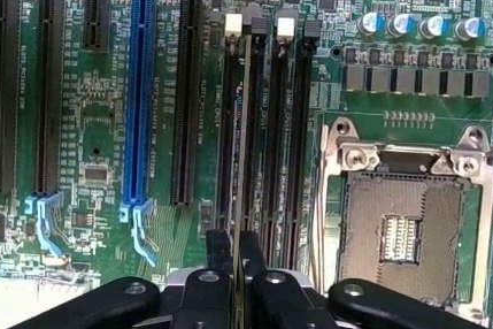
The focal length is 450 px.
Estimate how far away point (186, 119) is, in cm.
19.4
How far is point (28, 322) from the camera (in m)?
0.09
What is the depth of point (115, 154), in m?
0.20
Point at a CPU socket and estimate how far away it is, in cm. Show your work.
Pixel: (403, 230)
Edges: (314, 214), (492, 225)
Span in the image = sqrt((492 - 314)^2 + (225 - 214)^2) = 178 px
Physical span ≈ 7.8 cm
Depth = focal length * physical span / span in the image = 450 * 7.8 / 178 = 19.7 cm
